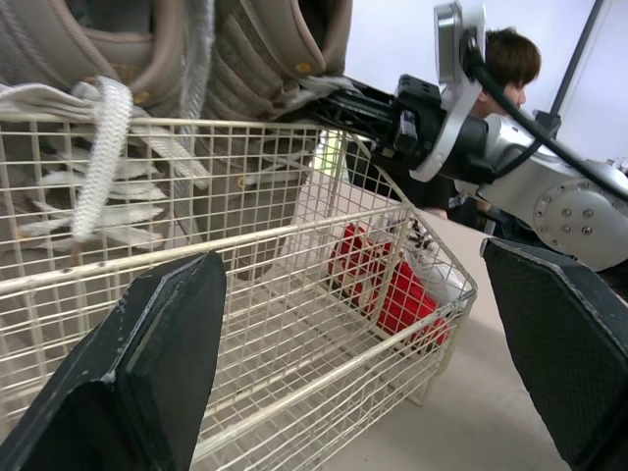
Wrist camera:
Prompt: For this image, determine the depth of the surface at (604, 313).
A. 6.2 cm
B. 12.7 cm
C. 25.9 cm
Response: A

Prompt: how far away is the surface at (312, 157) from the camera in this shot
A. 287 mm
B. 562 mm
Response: A

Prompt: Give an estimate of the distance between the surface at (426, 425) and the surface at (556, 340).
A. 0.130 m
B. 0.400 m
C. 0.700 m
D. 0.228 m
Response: D

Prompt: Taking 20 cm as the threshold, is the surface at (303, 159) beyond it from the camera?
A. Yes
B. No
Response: A

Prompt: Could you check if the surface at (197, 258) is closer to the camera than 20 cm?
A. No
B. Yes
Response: B

